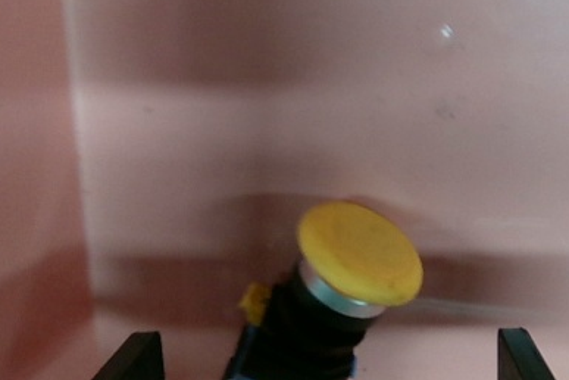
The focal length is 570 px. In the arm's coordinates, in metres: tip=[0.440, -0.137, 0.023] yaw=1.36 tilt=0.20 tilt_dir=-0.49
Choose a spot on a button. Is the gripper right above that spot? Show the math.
Button: at (331, 318)
Spot straight below the gripper: (333, 333)
Error right in the image ≈ 0.000 m
Error up in the image ≈ 0.006 m
Image right, in the arm's axes = (cos(yaw), sin(yaw)) = (cos(1.36), sin(1.36)) = (0.209, 0.978)
Image up, in the arm's axes = (-sin(yaw), cos(yaw)) = (-0.978, 0.209)
Move = error right · image right + error up · image up = 0.000 · (0.209, 0.978) + 0.006 · (-0.978, 0.209) = (-0.006, 0.001) m
Target = tip + move = (0.440, -0.137) + (-0.006, 0.001) = (0.434, -0.136) m
Distance to move = √((-0.006)² + 0.001²) = 0.006 m
Lined up (within 0.02 m)? 0.006 < 0.02, so yes
